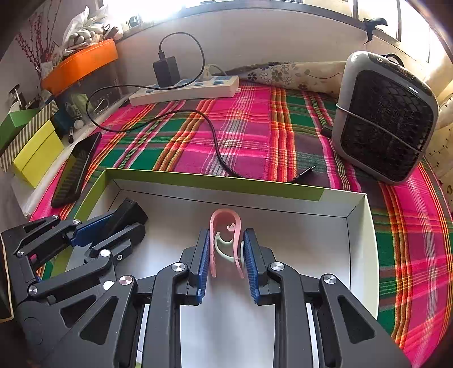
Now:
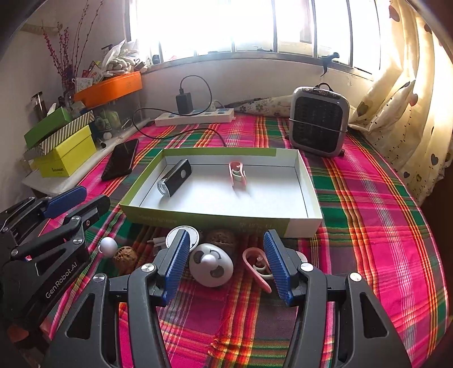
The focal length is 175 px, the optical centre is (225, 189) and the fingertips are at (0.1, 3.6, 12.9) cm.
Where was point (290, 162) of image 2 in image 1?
[341, 211]
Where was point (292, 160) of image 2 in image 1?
[347, 208]
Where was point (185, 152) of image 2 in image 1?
[141, 176]
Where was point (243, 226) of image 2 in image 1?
out of view
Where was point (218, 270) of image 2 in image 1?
out of view
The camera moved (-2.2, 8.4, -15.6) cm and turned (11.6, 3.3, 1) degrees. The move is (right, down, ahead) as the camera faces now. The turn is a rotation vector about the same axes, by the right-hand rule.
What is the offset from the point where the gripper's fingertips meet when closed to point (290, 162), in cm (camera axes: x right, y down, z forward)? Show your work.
Match in image 1: (341, 211)
Lens distortion: large, but it has little effect on this depth
With the camera's turn undone = (341, 211) rotated by (-11.6, -3.3, -1) degrees = (332, 245)
Disparity in y = 245 - 162 = 83 px
Pixels from centre = 245 - 189 = 56 px
Depth = (focal length * move down - pixels from centre * move ahead) / disparity = (175 * 8.4 - 56 * (-15.6)) / 83 = (1470 - (-873.6)) / 83 = 2343.6 / 83 = 28.2 cm
Right of the camera ≈ 11.2 cm
Down from the camera ≈ -4.6 cm
Offset = (right, down, depth) - fingertips = (11.2, -4.6, 28.2) - (0.1, 3.6, 12.9) = (11.1, -8.2, 15.3) cm
If I closed now, would that point be between the fingertips? no
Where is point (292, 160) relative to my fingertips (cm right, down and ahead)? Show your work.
Match in image 1: (347, 208)
Lens distortion: large, but it has little effect on this depth
With the camera's turn undone = (347, 208) rotated by (-11.6, -3.3, -1) degrees = (338, 242)
Disparity in y = 242 - 160 = 82 px
Pixels from centre = 242 - 189 = 53 px
Depth = (focal length * move down - pixels from centre * move ahead) / disparity = (175 * 8.4 - 53 * (-15.6)) / 82 = (1470 - (-826.8)) / 82 = 2296.8 / 82 = 28.0 cm
Right of the camera ≈ 11.5 cm
Down from the camera ≈ -5.0 cm
Offset = (right, down, depth) - fingertips = (11.5, -5.0, 28.0) - (0.1, 3.6, 12.9) = (11.4, -8.6, 15.1) cm
If I closed now, would that point be between the fingertips? no
